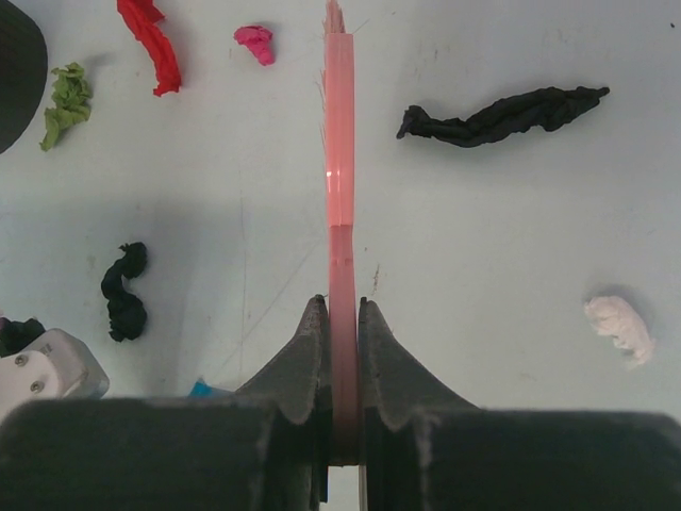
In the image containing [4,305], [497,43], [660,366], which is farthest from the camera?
[4,305]

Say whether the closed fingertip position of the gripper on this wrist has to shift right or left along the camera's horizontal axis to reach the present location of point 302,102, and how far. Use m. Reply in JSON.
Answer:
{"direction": "left", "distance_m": 0.034}

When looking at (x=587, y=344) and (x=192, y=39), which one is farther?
(x=192, y=39)

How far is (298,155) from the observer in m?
0.384

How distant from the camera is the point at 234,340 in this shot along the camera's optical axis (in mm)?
382

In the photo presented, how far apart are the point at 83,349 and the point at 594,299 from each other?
31.3cm

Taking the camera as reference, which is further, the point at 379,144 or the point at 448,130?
the point at 379,144

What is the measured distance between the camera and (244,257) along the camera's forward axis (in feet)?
1.276

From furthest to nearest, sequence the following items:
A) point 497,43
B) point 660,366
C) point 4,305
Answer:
point 4,305 → point 497,43 → point 660,366

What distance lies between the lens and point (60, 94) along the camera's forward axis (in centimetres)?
45.7

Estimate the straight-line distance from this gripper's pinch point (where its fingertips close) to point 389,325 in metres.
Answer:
0.198

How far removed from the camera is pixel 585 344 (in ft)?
0.974

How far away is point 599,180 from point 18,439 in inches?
13.57

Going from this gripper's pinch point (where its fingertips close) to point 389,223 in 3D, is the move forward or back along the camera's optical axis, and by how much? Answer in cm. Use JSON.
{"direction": "forward", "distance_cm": 20.2}

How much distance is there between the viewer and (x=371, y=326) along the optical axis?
0.119 m

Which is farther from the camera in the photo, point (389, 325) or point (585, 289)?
point (389, 325)

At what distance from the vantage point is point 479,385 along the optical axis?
1.035 ft

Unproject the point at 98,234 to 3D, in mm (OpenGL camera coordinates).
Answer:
(-232, 20, -444)

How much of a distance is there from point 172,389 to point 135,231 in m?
0.149

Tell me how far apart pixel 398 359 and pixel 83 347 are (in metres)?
0.224

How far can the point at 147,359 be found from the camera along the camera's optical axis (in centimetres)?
40.8

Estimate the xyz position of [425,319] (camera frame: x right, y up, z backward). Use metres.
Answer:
(0.062, -0.047, -0.333)

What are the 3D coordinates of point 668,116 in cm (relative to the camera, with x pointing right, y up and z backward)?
(21.9, 9.3, -29.8)

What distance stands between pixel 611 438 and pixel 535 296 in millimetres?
301

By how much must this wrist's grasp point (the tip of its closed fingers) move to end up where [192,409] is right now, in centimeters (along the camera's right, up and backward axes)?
(-1.3, 0.5, 11.5)

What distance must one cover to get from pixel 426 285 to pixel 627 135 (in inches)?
6.72

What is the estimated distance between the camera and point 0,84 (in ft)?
1.503
